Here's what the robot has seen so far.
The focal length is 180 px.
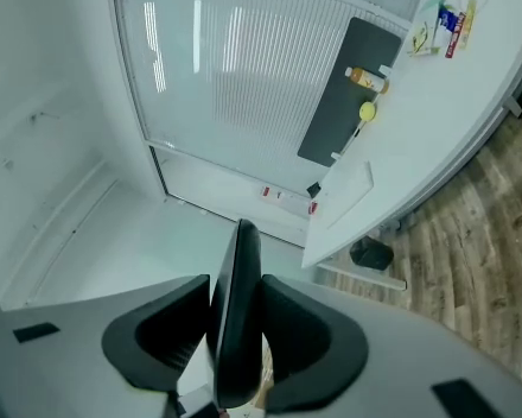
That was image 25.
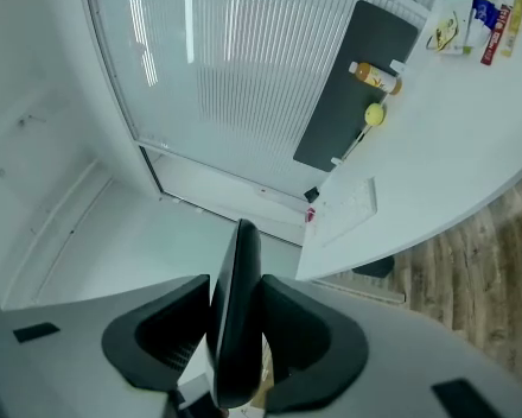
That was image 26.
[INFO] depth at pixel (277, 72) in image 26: 2ft.
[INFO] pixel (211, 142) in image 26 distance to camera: 3ft.
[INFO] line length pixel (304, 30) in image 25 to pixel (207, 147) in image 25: 3ft.
